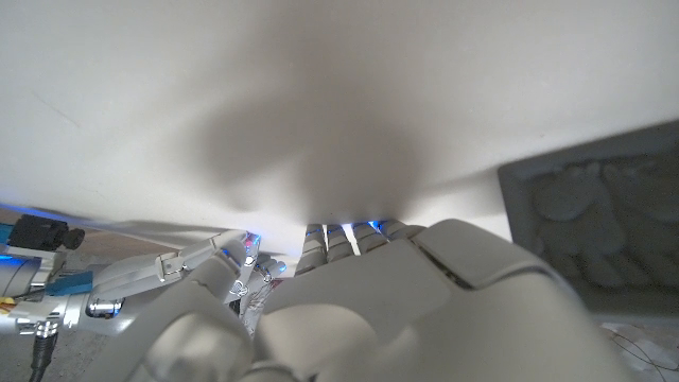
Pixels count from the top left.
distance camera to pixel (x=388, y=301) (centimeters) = 5.9
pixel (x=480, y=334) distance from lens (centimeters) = 4.7
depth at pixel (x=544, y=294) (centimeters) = 4.8
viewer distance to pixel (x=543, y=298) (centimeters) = 4.8
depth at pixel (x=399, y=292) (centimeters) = 6.0
